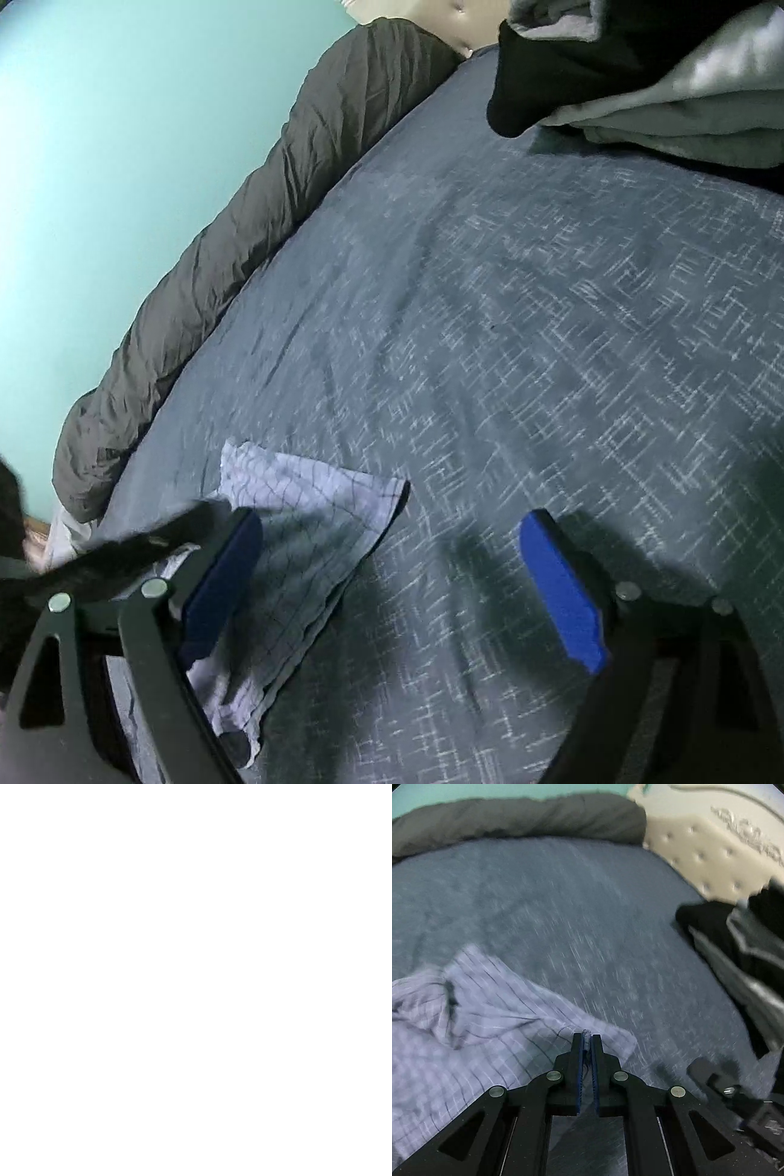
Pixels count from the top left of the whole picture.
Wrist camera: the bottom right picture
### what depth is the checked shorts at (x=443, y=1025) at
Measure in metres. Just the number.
0.132

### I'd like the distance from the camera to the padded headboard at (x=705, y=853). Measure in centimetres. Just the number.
50.0

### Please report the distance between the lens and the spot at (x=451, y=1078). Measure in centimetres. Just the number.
11.5

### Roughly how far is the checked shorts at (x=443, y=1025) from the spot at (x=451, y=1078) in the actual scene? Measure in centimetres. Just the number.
5.1

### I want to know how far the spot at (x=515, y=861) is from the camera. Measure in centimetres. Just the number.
37.1

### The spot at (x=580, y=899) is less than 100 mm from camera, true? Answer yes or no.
No.

